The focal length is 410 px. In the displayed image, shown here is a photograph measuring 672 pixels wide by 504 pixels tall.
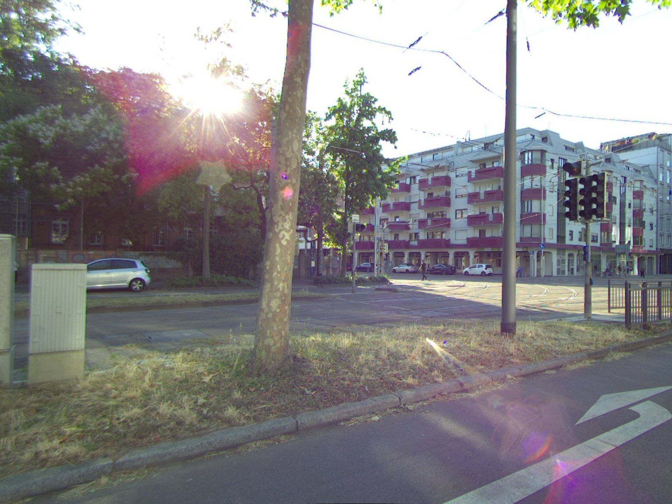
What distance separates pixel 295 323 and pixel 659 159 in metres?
84.6

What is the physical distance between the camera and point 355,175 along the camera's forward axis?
28.0 m

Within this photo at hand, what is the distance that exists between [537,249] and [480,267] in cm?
849

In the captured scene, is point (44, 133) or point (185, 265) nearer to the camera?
point (44, 133)

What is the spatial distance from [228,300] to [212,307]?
53.7 inches

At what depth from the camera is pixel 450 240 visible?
55.7 m

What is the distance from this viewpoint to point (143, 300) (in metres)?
12.9

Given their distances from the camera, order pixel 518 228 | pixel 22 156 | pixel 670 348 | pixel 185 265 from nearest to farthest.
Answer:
pixel 670 348 < pixel 22 156 < pixel 185 265 < pixel 518 228

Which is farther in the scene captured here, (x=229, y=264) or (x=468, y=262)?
(x=468, y=262)

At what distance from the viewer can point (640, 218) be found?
65.0m

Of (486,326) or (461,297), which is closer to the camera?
(486,326)

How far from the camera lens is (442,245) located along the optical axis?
57.5m

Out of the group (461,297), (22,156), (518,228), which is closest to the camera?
(461,297)

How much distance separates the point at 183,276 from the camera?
74.7ft

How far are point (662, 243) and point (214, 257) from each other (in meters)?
78.0

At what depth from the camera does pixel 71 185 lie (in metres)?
21.6

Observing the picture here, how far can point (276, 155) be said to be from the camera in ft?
15.1

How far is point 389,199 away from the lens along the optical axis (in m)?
63.2

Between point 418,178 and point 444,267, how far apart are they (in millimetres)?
12980

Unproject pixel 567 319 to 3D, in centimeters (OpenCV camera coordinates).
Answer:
(545, 153, 943)

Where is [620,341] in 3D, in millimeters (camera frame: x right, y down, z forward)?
(4874, 1472, 6800)

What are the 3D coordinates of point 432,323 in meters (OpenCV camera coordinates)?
(2.04, 1.43, 8.57)

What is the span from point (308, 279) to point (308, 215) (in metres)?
4.26
